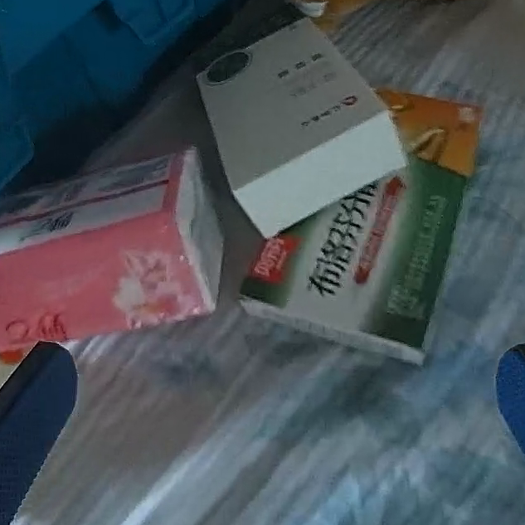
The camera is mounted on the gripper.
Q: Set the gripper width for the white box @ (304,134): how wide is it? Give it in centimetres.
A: 7.6 centimetres
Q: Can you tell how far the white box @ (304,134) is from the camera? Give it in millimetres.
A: 225 millimetres
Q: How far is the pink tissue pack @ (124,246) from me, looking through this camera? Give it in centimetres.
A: 18.8 centimetres
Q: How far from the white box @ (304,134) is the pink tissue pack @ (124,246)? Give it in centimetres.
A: 9.2 centimetres
